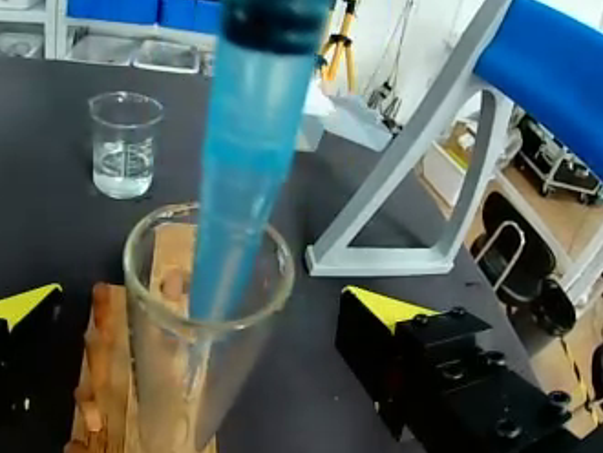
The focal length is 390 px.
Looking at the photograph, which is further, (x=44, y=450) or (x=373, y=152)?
(x=373, y=152)

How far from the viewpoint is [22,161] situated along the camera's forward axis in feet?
1.025

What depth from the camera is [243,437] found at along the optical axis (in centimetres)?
21.7

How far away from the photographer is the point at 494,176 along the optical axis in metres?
2.135

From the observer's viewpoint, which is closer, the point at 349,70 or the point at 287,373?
the point at 287,373

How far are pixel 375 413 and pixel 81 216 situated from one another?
289 mm

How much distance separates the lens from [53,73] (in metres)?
0.461

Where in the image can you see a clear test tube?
(198,360)

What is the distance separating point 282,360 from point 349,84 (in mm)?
2022

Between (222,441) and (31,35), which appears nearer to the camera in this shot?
(222,441)

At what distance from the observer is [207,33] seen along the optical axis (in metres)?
1.466

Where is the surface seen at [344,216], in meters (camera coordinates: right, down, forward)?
(0.035, -0.008, 0.315)

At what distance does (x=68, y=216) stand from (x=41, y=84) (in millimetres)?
287

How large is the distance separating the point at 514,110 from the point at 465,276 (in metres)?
3.016

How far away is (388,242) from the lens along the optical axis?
415 millimetres

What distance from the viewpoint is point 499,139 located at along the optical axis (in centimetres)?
28.8

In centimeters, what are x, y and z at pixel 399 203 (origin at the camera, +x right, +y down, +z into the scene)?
(12.4, -2.5, 47.6)

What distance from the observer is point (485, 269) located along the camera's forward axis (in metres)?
1.100
